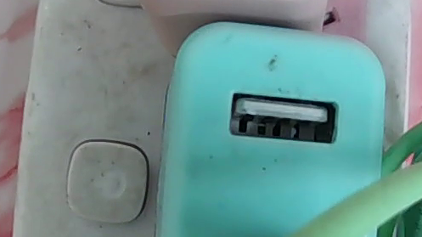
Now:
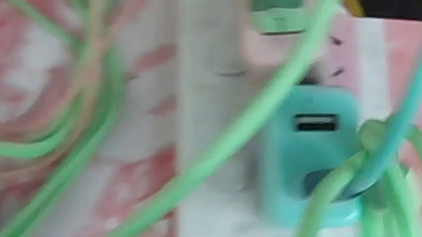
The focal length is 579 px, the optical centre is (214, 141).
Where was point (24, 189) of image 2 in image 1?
out of view
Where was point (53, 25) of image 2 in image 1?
out of view
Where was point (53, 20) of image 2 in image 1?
out of view
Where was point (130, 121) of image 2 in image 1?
out of view
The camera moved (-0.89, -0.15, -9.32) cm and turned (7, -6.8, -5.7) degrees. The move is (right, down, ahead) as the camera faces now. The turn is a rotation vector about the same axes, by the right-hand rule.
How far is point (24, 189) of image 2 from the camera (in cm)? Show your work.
In image 1: out of view, so can't triangulate
Depth ≈ 23.2 cm
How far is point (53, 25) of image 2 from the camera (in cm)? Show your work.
In image 1: out of view, so can't triangulate
Depth ≈ 24.2 cm
